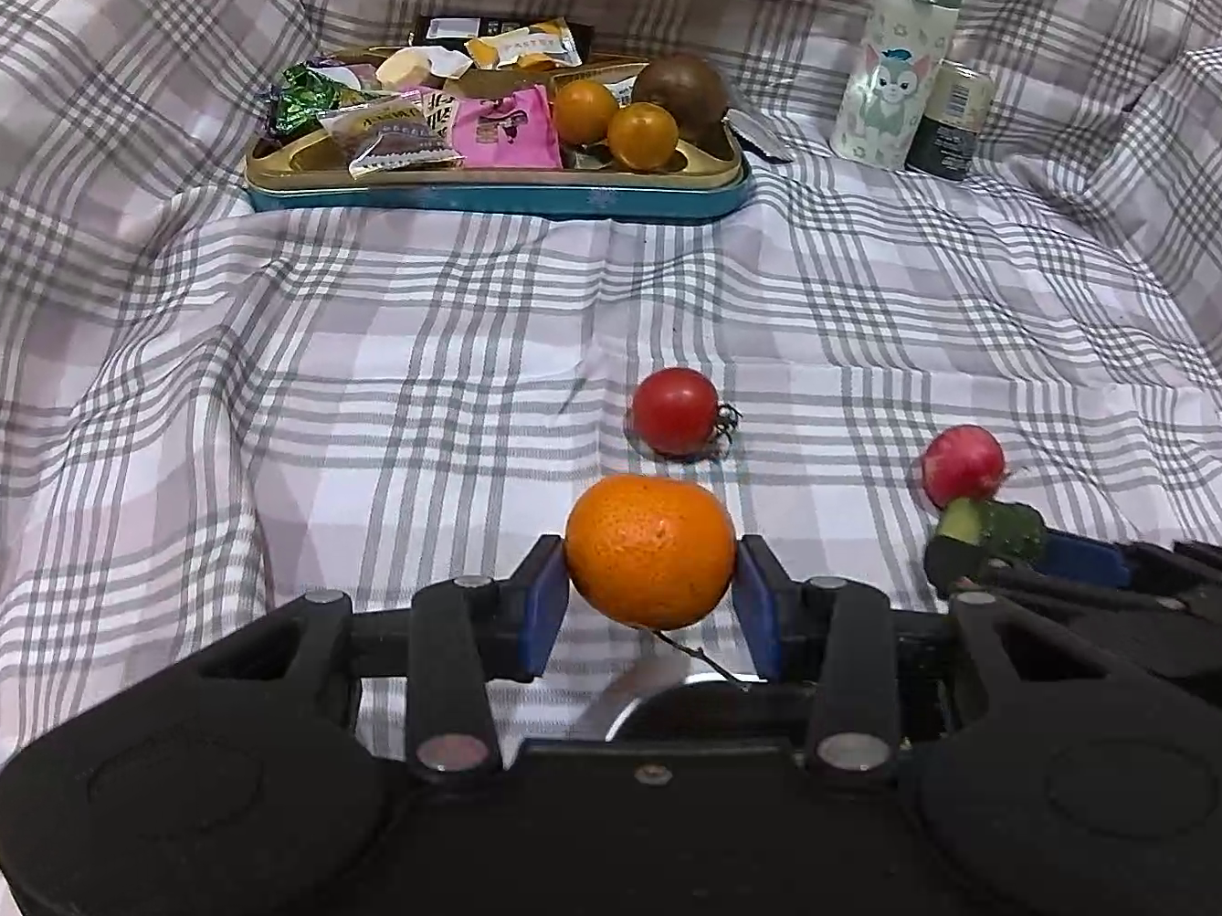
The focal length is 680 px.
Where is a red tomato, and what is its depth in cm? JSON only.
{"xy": [675, 412], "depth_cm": 25.6}
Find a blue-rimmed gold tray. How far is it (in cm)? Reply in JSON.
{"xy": [504, 193], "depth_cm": 35.2}
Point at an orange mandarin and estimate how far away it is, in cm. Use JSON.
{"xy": [650, 552], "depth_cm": 13.5}
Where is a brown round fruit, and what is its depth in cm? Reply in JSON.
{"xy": [682, 88], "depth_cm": 38.5}
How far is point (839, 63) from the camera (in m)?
0.49
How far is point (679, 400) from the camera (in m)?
0.26
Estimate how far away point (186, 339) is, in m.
0.25
